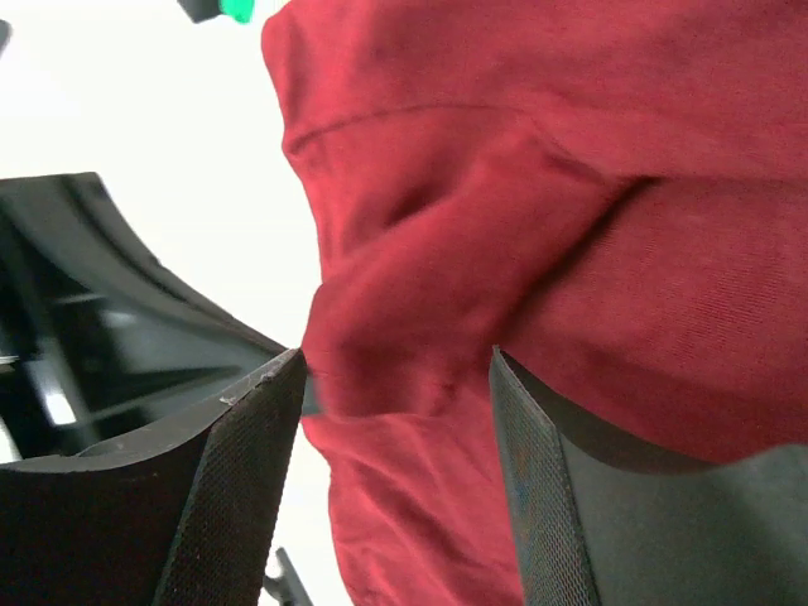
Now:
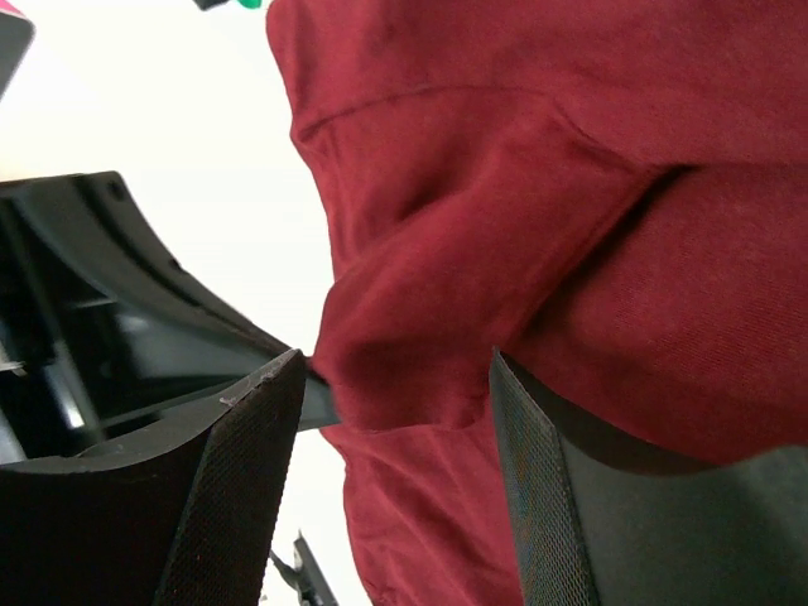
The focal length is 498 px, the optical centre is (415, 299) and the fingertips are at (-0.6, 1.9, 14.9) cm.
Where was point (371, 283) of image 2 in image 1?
[358, 282]
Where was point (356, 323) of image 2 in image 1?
[342, 318]
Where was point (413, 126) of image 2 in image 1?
[400, 140]
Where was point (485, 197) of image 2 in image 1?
[468, 204]
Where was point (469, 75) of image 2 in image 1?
[454, 94]
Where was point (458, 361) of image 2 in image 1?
[435, 351]
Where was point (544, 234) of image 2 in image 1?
[521, 237]
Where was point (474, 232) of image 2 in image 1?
[456, 236]
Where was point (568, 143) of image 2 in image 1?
[545, 156]
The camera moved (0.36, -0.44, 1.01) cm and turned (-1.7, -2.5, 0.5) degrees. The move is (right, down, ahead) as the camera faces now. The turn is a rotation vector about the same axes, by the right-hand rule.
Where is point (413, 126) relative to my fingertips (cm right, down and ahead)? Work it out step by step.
Same point in image 1: (400, 140)
Lens distortion: small
Corrected for the turn = (400, 140) rotated by (1.7, 2.5, -0.5) degrees = (420, 124)
Shift in x = 420 - 413 = 7 px, too small to triangulate
Depth by eye ~ 20.0 cm
Right of the camera = (x - centre x) * depth / focal length = (413 - 415) * 20.0 / 498 = -0.1 cm
Down from the camera = (y - centre y) * depth / focal length = (126 - 299) * 20.0 / 498 = -6.9 cm
Offset = (right, down, depth) - fingertips = (-0.1, -6.9, 20.0) - (-0.6, 1.9, 14.9) = (0.5, -8.8, 5.1) cm
Would the fingertips close on that exact spot? no
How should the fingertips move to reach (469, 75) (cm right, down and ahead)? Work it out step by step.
Same point in image 1: (454, 94)
Lens distortion: small
Corrected for the turn = (454, 94) rotated by (1.7, 2.5, -0.5) degrees = (475, 75)
Shift in x = 475 - 469 = 6 px, too small to triangulate
Depth by eye ~ 16.6 cm
Right of the camera = (x - centre x) * depth / focal length = (469 - 415) * 16.6 / 498 = 1.8 cm
Down from the camera = (y - centre y) * depth / focal length = (75 - 299) * 16.6 / 498 = -7.5 cm
Offset = (right, down, depth) - fingertips = (1.8, -7.5, 16.6) - (-0.6, 1.9, 14.9) = (2.4, -9.4, 1.7) cm
Would the fingertips close on that exact spot? no
